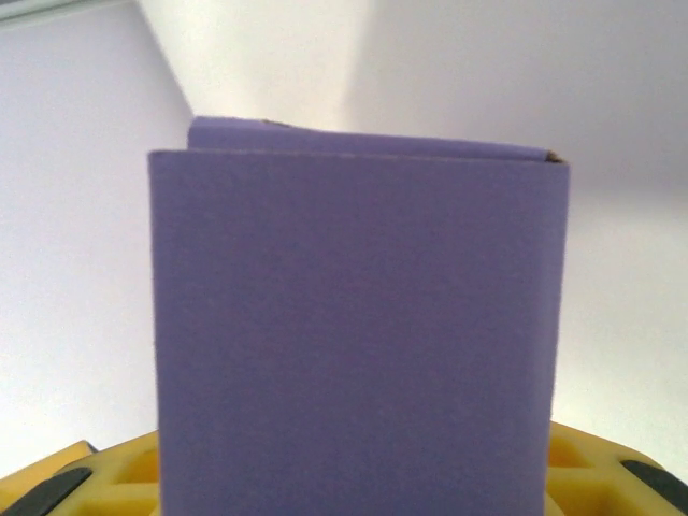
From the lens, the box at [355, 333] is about 48mm away.
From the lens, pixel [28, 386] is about 542mm away.
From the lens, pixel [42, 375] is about 549mm away.
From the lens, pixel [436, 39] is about 133mm away.
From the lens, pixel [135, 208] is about 599mm away.
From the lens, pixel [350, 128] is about 210mm away.
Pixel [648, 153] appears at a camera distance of 94mm.
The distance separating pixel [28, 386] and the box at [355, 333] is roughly 665mm.
